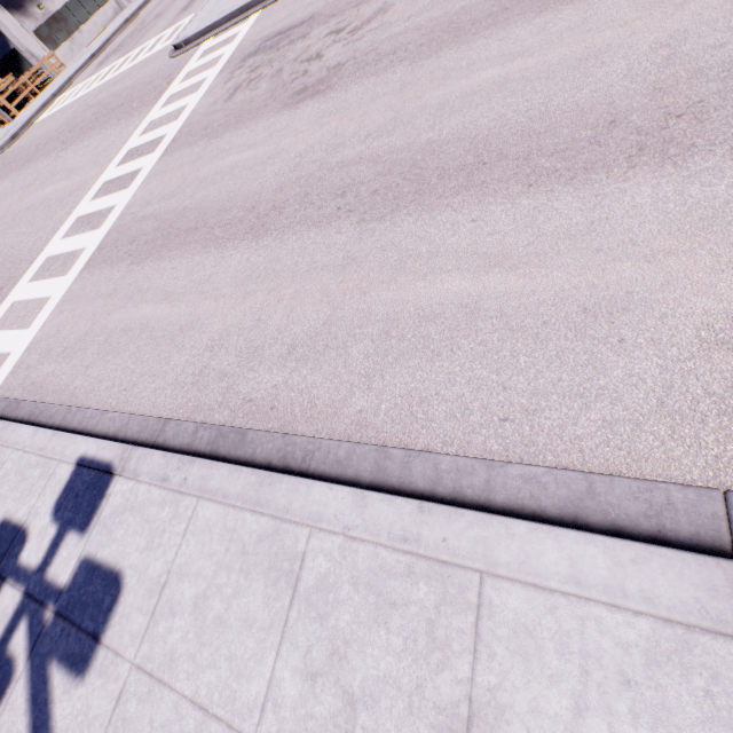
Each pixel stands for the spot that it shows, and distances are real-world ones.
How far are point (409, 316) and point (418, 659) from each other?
272 cm

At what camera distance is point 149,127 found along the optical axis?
1127cm

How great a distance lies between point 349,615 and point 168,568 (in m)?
1.74

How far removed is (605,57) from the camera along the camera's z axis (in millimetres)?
4367

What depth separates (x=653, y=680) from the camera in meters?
1.74

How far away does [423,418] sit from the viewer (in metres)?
3.13

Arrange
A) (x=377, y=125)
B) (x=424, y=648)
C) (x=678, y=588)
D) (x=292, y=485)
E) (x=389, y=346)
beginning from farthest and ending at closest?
1. (x=377, y=125)
2. (x=389, y=346)
3. (x=292, y=485)
4. (x=424, y=648)
5. (x=678, y=588)

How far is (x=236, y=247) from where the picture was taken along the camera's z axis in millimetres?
5734

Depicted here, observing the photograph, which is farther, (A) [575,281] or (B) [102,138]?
(B) [102,138]

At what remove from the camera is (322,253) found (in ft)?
15.7

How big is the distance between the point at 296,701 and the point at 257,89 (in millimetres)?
11223

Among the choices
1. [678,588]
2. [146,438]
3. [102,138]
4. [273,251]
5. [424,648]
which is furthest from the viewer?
[102,138]

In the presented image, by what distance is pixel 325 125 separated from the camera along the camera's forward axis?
21.3 feet

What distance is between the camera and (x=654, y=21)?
4.32 meters

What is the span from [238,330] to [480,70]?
5100 mm

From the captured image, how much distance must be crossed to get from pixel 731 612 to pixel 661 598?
0.86 ft

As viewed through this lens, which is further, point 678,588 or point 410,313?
point 410,313

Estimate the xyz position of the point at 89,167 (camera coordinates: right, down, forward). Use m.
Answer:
(-8.98, -6.45, 11.90)

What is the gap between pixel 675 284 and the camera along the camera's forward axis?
282 cm

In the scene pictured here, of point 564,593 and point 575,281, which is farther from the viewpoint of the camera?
point 575,281

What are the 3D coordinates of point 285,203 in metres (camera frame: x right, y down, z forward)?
(-1.27, -2.57, 5.77)

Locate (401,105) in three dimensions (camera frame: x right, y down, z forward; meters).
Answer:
(0.55, -4.09, 5.76)

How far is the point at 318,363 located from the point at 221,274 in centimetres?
272
